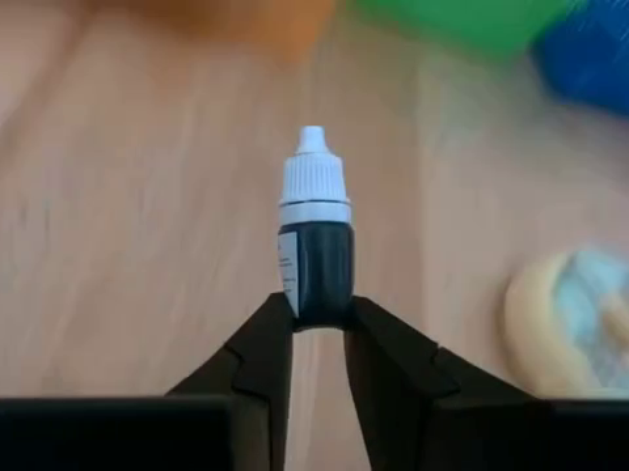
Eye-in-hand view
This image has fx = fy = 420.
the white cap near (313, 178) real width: 1.5cm
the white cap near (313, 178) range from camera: 10.4cm
